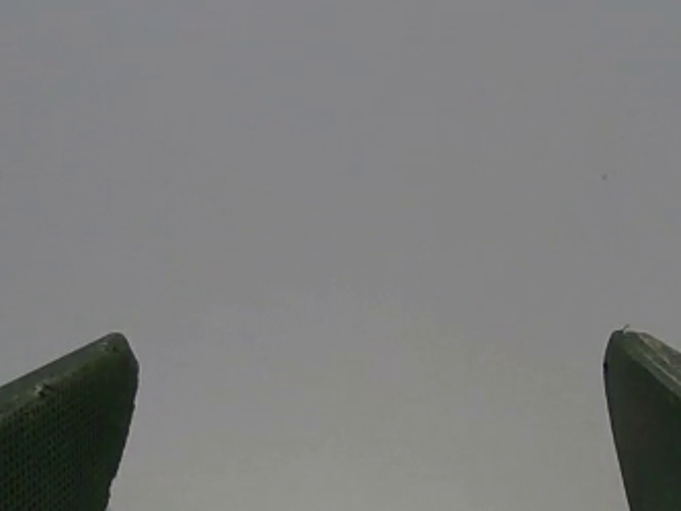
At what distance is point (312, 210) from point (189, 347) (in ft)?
0.550

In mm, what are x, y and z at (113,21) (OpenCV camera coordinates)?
(-174, -181, 637)

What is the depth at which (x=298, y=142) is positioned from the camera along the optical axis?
663 mm

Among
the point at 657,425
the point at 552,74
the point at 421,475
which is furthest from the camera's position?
the point at 421,475

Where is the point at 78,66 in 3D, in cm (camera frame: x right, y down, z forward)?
(-20.4, -14.8, 64.8)

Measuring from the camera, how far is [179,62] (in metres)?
0.646

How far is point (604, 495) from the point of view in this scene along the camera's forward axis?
2.522 ft

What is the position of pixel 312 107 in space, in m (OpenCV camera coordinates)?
(-0.021, -0.119, 0.654)

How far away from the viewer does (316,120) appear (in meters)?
0.657

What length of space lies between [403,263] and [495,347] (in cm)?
11.7

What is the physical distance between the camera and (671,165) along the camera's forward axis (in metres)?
0.661

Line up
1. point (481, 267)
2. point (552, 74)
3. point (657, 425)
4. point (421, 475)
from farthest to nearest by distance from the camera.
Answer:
point (421, 475) > point (481, 267) > point (552, 74) > point (657, 425)

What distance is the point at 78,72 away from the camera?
650 mm

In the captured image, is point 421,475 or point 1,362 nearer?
point 1,362

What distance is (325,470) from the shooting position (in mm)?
763

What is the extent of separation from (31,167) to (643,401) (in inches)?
24.87

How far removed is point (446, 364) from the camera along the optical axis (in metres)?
0.726

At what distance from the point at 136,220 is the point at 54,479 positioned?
23.15 inches

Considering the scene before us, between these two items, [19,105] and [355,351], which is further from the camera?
[355,351]

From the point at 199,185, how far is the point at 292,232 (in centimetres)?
8.5

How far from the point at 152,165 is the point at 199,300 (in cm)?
12.3

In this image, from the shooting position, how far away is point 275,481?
2.519 ft

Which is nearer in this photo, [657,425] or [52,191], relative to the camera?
[657,425]
